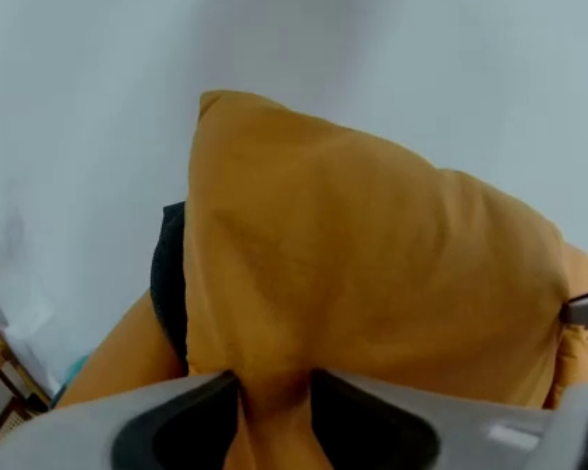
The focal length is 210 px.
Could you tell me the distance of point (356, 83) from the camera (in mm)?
285

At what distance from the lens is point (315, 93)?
280 millimetres

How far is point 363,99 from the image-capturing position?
0.955 ft

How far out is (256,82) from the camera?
271 mm
